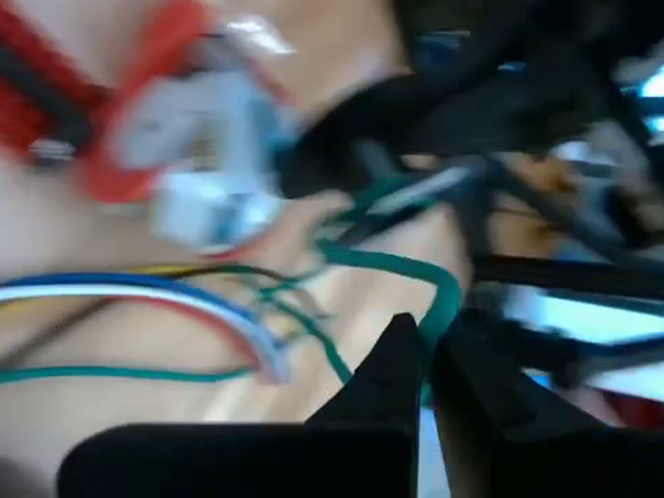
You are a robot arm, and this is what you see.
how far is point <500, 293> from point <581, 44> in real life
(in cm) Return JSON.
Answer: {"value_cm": 58.9}
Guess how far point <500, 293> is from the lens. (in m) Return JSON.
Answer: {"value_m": 0.702}
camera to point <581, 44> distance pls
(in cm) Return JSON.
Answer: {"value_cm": 16.1}
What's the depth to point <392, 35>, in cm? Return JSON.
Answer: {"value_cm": 43.4}
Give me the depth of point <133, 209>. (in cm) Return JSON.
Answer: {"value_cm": 24.6}
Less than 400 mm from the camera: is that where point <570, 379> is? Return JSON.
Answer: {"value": false}
